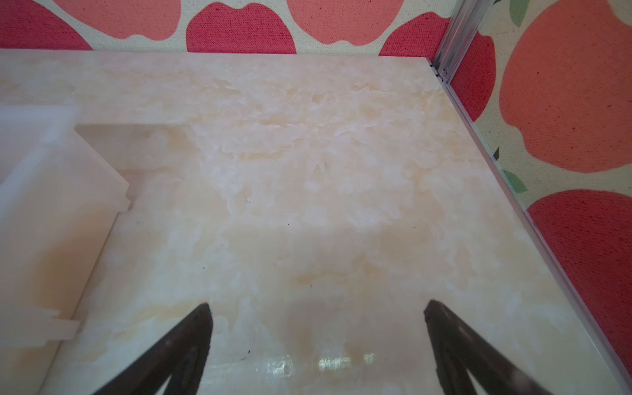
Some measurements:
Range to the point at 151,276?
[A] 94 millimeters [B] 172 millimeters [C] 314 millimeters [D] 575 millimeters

[B] 172 millimeters

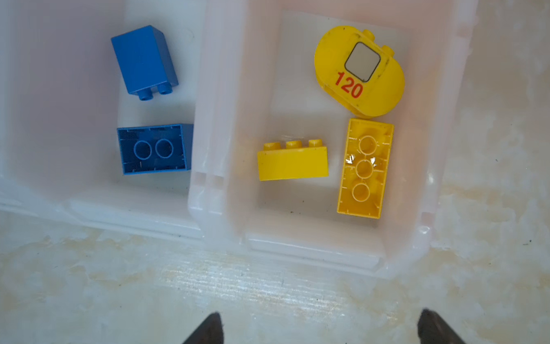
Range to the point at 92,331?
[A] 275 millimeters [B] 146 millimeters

[A] 275 millimeters

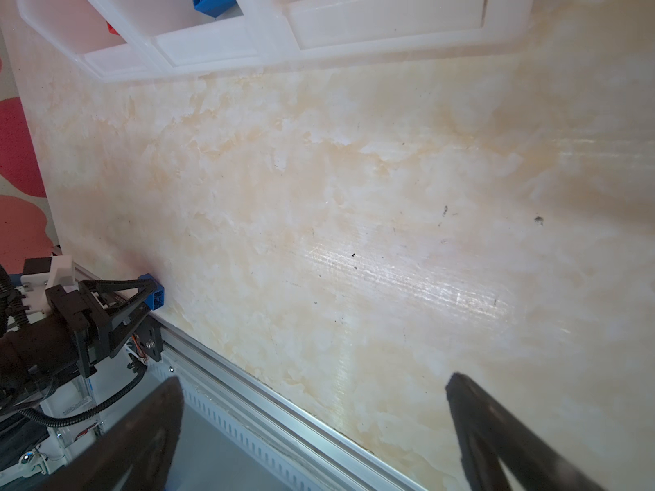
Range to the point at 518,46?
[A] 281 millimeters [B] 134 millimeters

[B] 134 millimeters

